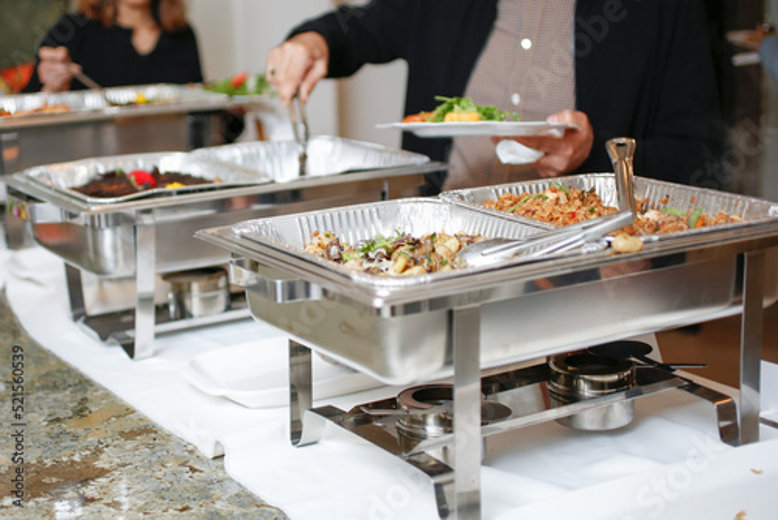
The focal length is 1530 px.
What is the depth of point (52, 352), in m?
1.92
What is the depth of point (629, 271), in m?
1.48
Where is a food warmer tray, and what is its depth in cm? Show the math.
Pixel: (316, 151)
Edges: (195, 154), (428, 158)
Size in the image = sqrt((428 - 195)^2 + (158 - 154)^2) = 233 px
True size ≈ 35.4 cm
Distance from the camera = focal length * true size / size in the image = 1530 * 35.4 / 233 = 232.5 cm
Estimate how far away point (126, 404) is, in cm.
174.5
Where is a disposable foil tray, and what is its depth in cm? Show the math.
Pixel: (375, 226)
Edges: (235, 235), (537, 229)
Size in the image = sqrt((537 - 235)^2 + (235 - 229)^2) = 302 px
True size ≈ 32.6 cm
Distance from the camera = focal length * true size / size in the image = 1530 * 32.6 / 302 = 165.2 cm
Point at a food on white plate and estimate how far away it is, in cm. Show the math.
Pixel: (461, 112)
Edges: (403, 119), (517, 114)
Size in the image = sqrt((517 - 403)^2 + (119 - 114)^2) = 114 px
True size ≈ 15.0 cm
Distance from the camera = focal length * true size / size in the image = 1530 * 15.0 / 114 = 201.3 cm
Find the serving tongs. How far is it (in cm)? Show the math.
Pixel: (567, 232)
Edges: (458, 263), (634, 182)
Size in the image = sqrt((634 - 458)^2 + (263 - 182)^2) = 194 px
True size ≈ 18.8 cm
Distance from the camera = focal length * true size / size in the image = 1530 * 18.8 / 194 = 148.3 cm
